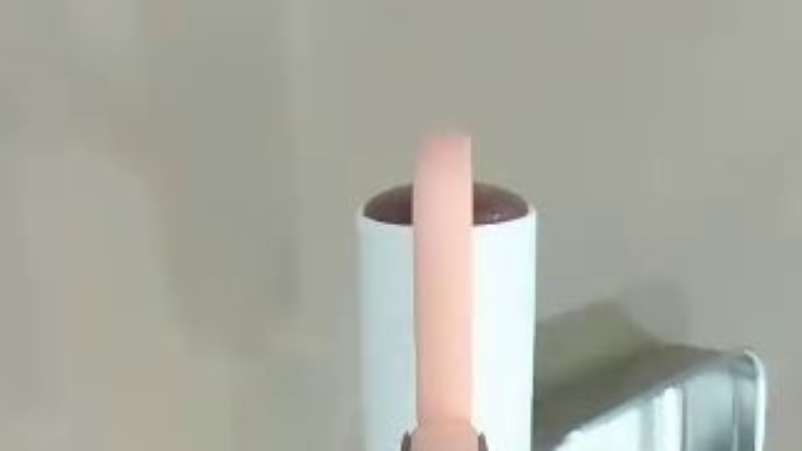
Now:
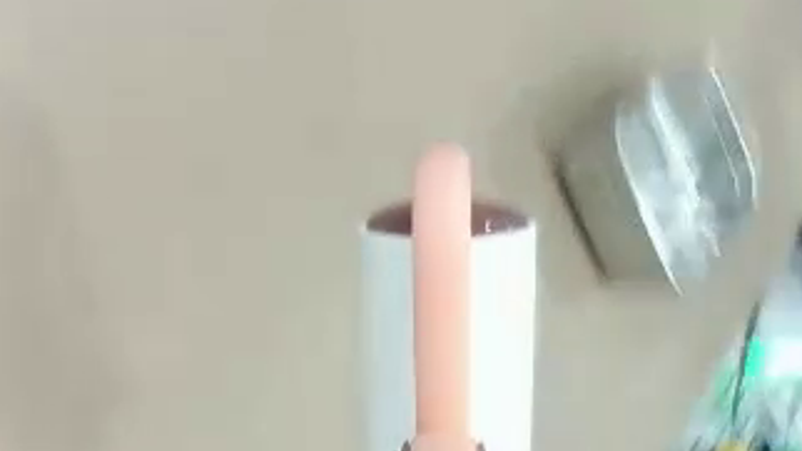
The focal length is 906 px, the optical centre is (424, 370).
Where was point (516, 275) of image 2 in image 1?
moved
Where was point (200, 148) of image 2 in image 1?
out of view
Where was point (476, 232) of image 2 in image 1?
moved
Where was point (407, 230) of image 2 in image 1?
moved
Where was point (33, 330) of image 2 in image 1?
out of view
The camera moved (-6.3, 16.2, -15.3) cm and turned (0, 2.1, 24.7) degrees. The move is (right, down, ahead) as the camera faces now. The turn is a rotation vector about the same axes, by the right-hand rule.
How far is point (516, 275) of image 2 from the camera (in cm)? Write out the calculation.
In image 1: it moved, so can't triangulate
Depth ≈ 19.9 cm
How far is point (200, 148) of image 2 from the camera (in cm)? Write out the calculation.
In image 1: out of view, so can't triangulate
Depth ≈ 38.6 cm
